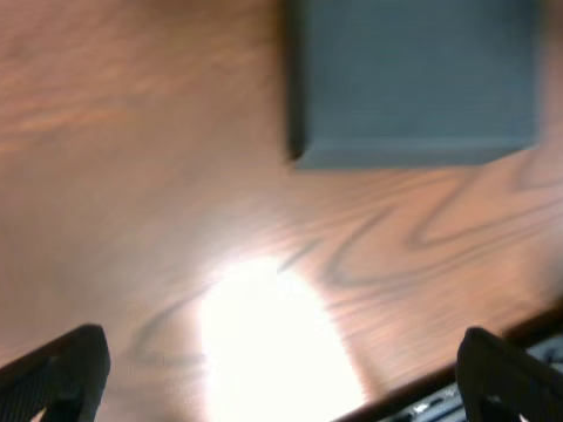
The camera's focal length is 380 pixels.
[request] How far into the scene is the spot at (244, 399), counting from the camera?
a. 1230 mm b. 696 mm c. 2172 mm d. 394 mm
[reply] d
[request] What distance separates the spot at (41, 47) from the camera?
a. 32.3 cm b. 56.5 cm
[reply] a
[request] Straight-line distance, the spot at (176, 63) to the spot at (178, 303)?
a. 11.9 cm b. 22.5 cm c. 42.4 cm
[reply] b
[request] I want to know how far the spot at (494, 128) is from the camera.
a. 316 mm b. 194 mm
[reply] a
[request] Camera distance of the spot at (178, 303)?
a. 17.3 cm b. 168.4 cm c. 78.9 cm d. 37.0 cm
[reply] d
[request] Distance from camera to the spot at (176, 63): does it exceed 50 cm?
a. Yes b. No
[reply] b
